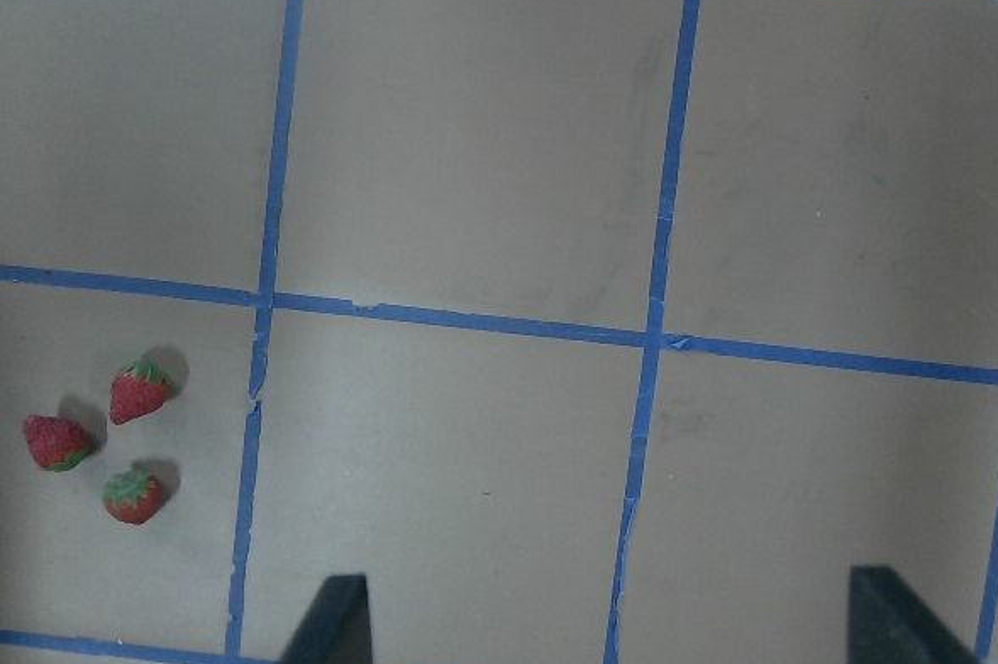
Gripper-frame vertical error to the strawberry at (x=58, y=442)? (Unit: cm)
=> Shift 5.7 centimetres down.
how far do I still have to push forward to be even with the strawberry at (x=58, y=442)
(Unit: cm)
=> Close to 30.2 centimetres.
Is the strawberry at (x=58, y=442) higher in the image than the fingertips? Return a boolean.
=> True.
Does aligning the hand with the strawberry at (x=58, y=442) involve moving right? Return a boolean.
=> false
